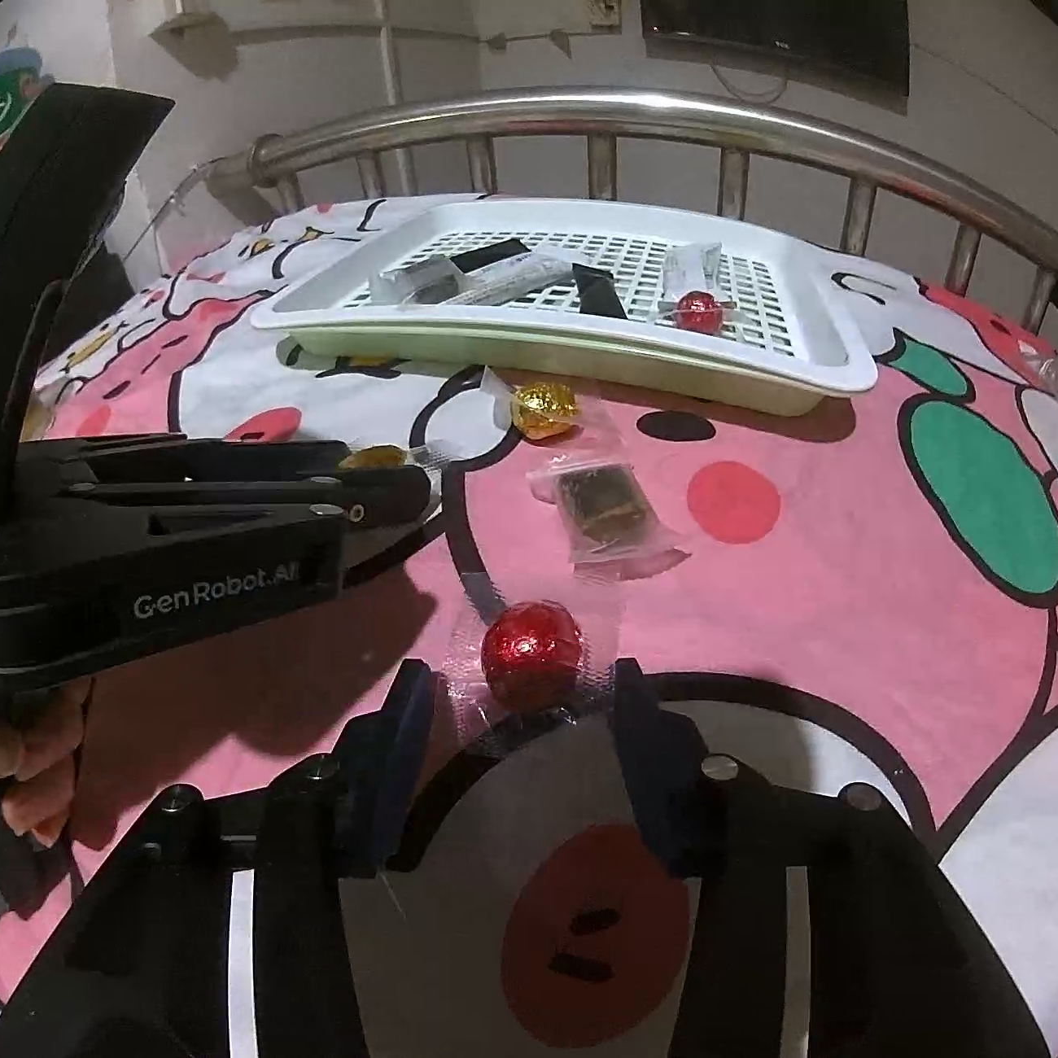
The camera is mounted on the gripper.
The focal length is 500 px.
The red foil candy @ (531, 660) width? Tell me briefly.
roughly 26 millimeters
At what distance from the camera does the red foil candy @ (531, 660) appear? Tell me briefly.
About 114 millimeters from the camera.
